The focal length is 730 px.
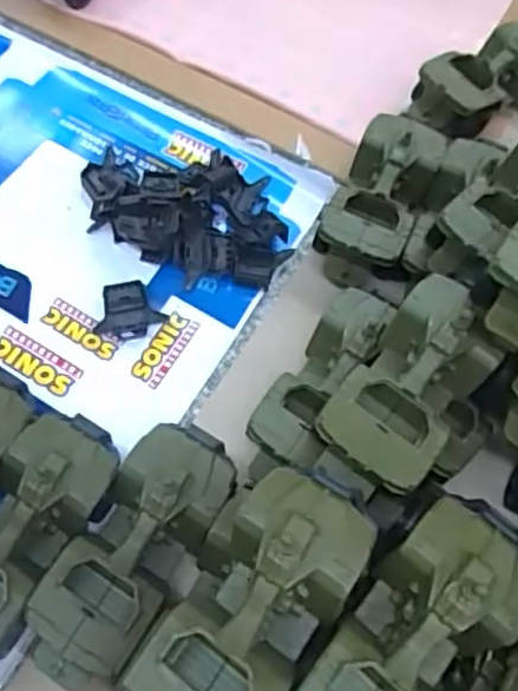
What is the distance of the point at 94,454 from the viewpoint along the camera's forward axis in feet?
1.78

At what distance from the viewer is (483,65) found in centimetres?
76.4

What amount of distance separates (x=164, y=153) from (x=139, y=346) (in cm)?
22.4

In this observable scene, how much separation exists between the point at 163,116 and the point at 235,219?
158 millimetres

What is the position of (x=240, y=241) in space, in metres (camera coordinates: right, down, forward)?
(-0.021, -0.104, 0.709)

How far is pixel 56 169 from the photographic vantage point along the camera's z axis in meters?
0.72

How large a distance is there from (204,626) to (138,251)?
379 mm

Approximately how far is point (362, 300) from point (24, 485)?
32.2cm

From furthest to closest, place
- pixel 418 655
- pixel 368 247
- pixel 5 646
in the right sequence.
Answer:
1. pixel 368 247
2. pixel 5 646
3. pixel 418 655

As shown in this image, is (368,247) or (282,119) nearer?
(368,247)

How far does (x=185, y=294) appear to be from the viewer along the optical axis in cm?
68.8

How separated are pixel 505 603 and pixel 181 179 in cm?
46.3

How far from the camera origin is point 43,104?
2.531 ft

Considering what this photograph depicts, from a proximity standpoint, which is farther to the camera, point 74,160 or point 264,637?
point 74,160

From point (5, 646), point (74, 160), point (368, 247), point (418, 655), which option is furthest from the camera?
point (74, 160)

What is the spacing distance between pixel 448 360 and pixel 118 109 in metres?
0.45

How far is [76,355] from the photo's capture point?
2.109 feet

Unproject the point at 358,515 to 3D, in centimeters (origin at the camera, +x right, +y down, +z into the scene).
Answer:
(5.7, 10.1, 46.2)

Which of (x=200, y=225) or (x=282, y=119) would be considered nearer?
(x=200, y=225)

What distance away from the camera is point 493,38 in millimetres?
821

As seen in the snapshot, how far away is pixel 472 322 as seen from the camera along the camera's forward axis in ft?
1.83

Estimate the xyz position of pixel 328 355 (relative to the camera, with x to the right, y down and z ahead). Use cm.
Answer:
(5.7, 0.6, 64.4)

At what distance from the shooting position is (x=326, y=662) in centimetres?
43.9
